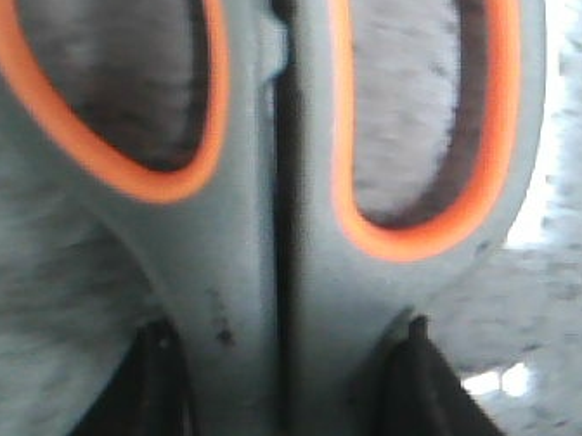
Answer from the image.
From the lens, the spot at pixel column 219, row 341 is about 10.9 centimeters away.
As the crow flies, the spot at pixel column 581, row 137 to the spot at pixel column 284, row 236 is 4.9 centimeters.
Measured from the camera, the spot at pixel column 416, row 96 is 12.6 centimeters away.
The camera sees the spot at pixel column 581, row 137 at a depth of 12.7 centimeters.
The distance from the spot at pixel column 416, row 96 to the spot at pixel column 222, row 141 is 3.4 centimeters.
